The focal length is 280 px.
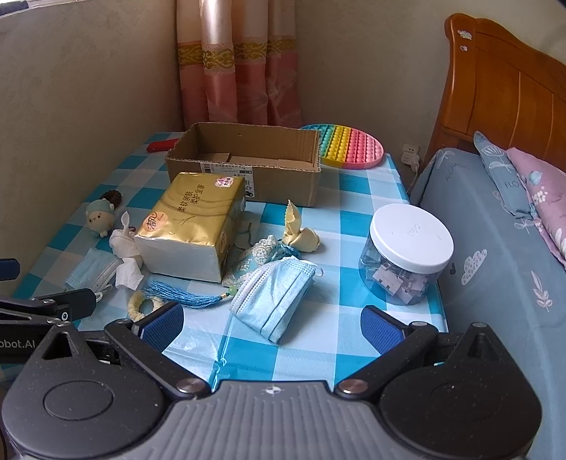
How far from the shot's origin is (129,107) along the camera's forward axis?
491 millimetres

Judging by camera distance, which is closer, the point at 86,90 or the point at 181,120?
the point at 86,90

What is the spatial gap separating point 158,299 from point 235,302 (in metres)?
0.084

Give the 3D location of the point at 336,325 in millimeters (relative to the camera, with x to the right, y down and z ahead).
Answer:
(55, 98, 268)

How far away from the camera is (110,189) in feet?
1.426

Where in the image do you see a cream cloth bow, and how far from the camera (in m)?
[303,241], 0.327 m

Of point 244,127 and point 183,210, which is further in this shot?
point 244,127

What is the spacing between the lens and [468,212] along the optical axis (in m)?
0.729

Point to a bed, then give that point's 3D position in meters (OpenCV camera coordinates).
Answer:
(505,247), at (0.578, 0.037, 0.542)

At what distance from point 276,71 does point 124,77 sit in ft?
1.663

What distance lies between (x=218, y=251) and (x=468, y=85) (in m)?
1.151

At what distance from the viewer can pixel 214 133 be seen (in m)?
0.480

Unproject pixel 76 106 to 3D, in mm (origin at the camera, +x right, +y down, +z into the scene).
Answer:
(-349, -217, 336)

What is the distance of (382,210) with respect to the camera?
0.989 ft

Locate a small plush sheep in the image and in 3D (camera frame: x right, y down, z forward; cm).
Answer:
(100, 216), at (-25.6, -2.1, 32.6)

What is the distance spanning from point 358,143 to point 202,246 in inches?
17.94

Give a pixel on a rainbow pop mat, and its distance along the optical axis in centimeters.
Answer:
(347, 145), 56.6 centimeters

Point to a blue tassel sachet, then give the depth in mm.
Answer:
(183, 294), 280 mm

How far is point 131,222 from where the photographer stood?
1.212 ft

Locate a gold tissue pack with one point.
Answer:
[194,225]

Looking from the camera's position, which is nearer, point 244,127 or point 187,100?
point 244,127

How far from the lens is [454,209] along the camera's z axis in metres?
0.823

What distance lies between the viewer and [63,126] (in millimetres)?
320
